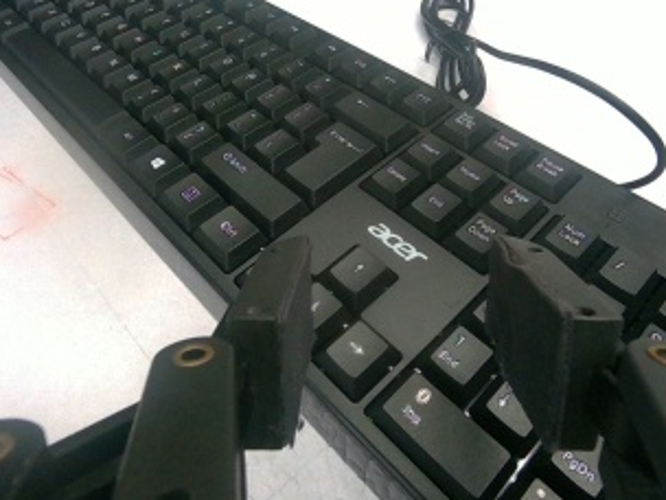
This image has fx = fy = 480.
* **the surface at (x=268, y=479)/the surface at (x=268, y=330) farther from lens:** The surface at (x=268, y=479).
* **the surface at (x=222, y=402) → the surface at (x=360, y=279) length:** 3.5 inches.
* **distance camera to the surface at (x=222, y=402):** 2.4 inches.
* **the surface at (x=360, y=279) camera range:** 5.8 inches.
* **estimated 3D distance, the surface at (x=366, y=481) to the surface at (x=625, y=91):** 8.9 inches.
